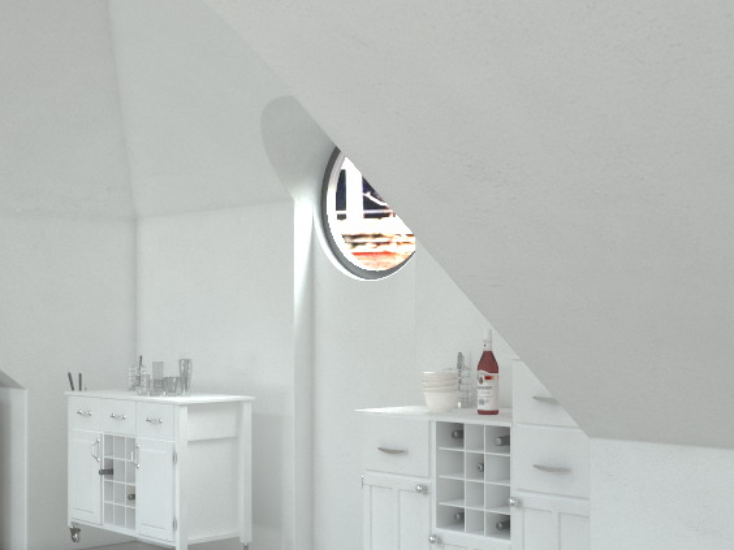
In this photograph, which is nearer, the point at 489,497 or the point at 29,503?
the point at 489,497

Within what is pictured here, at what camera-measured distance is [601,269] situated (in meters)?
2.84

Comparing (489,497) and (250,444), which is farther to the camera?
(250,444)

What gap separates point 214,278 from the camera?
6.15 meters

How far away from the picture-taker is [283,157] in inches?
221

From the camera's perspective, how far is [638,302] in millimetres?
2894

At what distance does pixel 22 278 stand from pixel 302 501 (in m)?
1.95

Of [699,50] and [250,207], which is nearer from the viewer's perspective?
[699,50]

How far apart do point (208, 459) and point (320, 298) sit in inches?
38.4

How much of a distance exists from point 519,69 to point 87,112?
3826 millimetres

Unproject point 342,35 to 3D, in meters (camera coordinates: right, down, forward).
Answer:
(-0.05, -0.52, 2.53)

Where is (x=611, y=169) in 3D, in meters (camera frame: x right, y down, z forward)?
(0.52, -0.23, 2.52)

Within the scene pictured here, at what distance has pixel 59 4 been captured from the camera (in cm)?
511

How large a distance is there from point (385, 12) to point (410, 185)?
0.59 m

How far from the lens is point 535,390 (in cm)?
402

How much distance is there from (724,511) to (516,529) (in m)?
0.92

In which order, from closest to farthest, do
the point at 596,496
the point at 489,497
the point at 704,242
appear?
the point at 704,242 < the point at 596,496 < the point at 489,497

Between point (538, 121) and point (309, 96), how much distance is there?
583 millimetres

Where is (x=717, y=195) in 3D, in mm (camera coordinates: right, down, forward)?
(723, -163, 2443)

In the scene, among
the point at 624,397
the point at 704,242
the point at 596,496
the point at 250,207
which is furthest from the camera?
the point at 250,207

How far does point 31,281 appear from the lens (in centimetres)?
617

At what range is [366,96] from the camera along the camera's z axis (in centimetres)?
267

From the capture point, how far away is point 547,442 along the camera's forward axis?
398cm
